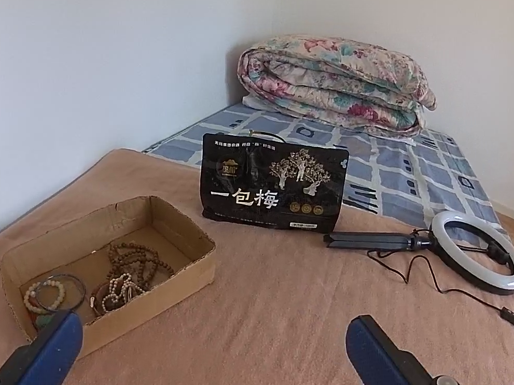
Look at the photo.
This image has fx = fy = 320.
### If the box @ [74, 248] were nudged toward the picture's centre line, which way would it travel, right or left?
Right

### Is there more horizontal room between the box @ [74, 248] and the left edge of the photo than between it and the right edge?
No

